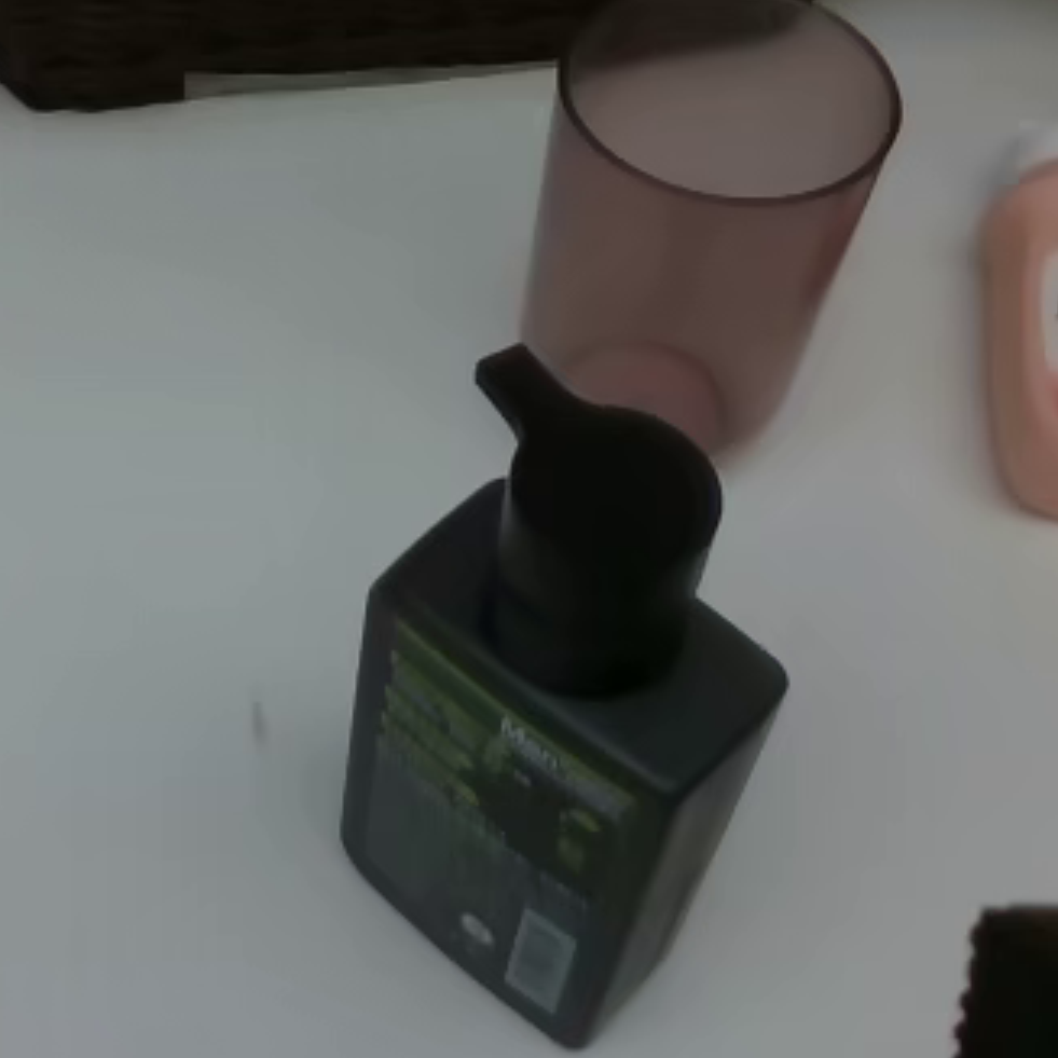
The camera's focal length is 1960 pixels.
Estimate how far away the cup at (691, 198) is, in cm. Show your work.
Actual span ≈ 6.9 cm
Endpoints: (547, 136), (838, 261)
Span in pixels = √((838 − 547)² + (261 − 136)²) = 317 px
Depth = focal length × actual span / span in pixels = 1960 × 6.9 / 317 = 42.7 cm
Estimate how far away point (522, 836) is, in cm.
34.7
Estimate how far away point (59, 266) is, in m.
0.534
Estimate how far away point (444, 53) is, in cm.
56.9
